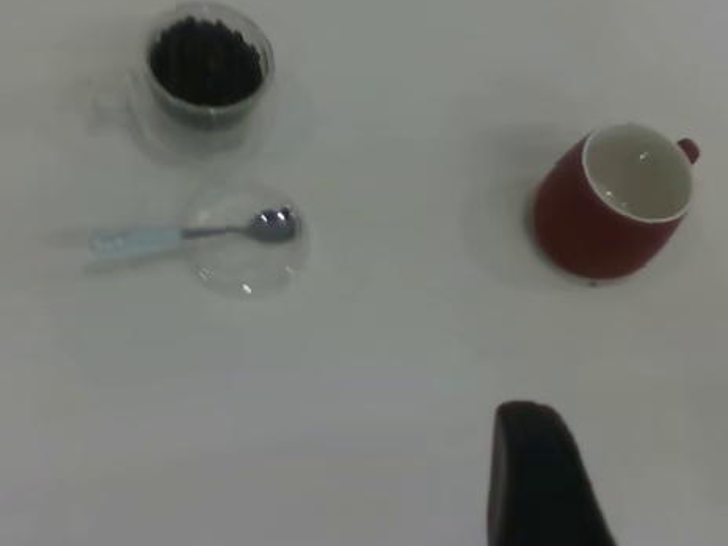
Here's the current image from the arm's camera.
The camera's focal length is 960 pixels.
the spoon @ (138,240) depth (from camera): 0.625 m.
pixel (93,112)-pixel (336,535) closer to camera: Pixel (336,535).
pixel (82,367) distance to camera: 0.584 m.
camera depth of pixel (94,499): 0.553 m.
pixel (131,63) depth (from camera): 0.683 m.
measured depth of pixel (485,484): 0.604 m.
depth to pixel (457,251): 0.671 m.
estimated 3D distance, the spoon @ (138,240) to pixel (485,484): 0.270 m.
